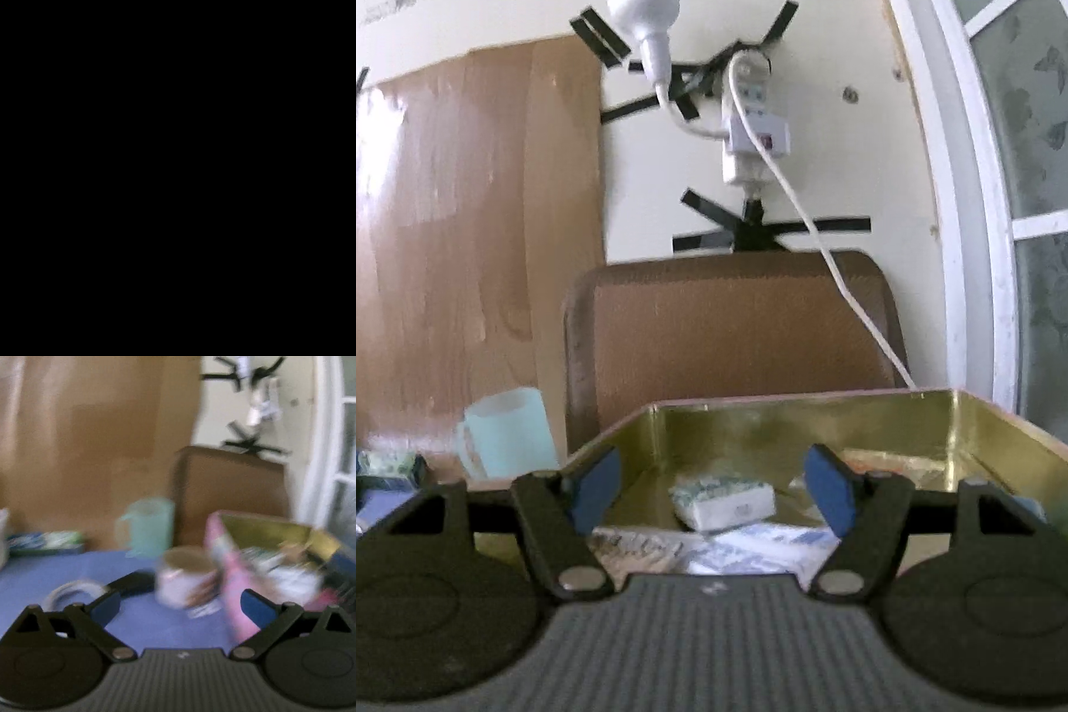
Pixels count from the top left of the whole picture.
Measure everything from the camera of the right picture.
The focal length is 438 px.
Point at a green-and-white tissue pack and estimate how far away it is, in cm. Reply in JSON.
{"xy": [724, 501], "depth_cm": 26.7}
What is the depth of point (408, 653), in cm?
3.4
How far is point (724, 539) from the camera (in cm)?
23.0
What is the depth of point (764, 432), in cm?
39.4
